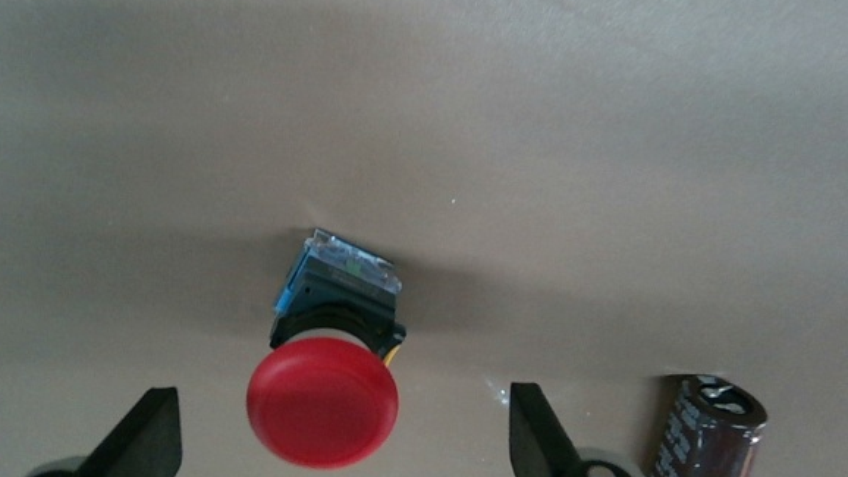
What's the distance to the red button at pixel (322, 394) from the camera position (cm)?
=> 13.9 cm
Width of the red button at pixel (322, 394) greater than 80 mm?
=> no
